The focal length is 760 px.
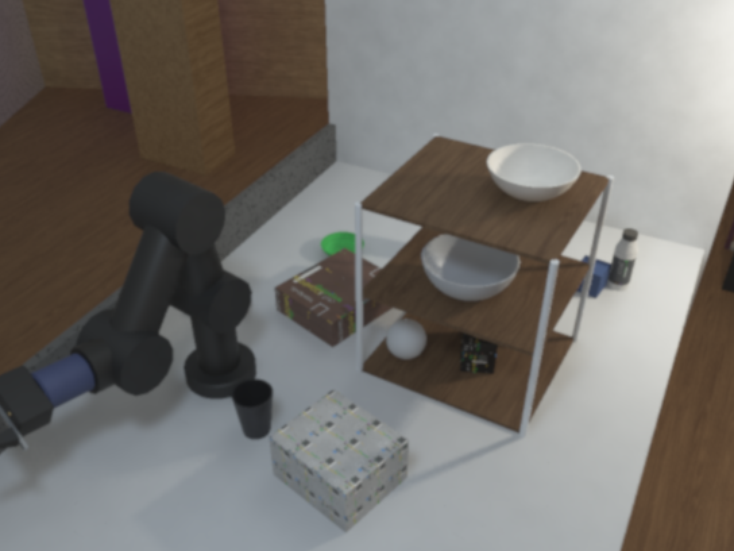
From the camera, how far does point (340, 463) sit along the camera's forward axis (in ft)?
3.656

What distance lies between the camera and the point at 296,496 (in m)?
1.176

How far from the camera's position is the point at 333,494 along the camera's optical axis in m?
1.093

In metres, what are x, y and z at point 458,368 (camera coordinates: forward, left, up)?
(1.403, -0.168, -0.171)

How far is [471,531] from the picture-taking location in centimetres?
112.5

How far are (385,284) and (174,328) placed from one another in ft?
1.513

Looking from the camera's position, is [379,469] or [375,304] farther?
[375,304]

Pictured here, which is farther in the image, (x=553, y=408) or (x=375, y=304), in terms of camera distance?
(x=375, y=304)

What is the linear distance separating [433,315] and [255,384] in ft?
1.046

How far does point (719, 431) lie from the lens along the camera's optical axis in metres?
2.176

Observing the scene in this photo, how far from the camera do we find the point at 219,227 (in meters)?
1.168

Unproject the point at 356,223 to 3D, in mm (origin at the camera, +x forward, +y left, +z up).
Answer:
(1215, 16, 82)

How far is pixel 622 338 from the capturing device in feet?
4.869

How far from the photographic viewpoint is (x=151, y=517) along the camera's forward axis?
1.143m

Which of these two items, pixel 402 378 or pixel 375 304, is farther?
pixel 375 304

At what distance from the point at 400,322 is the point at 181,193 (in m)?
0.484

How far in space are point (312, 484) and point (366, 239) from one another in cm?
75.5
